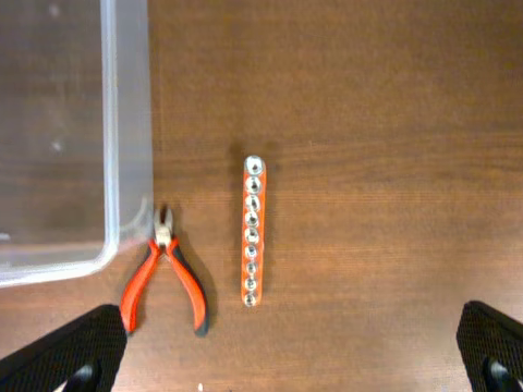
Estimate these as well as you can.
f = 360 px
### Shift needed to aim at the container at (x=128, y=131), excluding any forward motion? I need it in mm. Leave out the unit. Count right and down as positive.
(-112, -8)

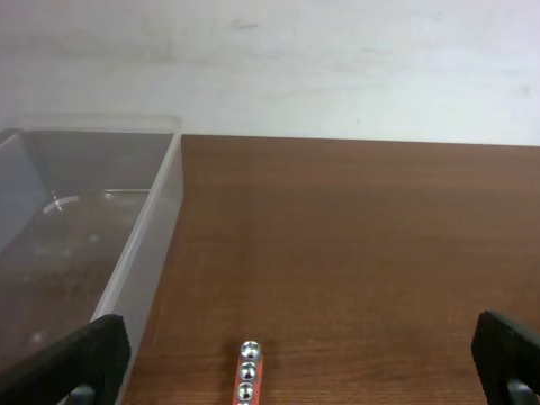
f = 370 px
### Shift needed to aim at the studded orange strip at (x=246, y=372), excluding any forward motion? I need it in mm. Leave out the unit. Use signs: + is right and down.
(-41, 152)

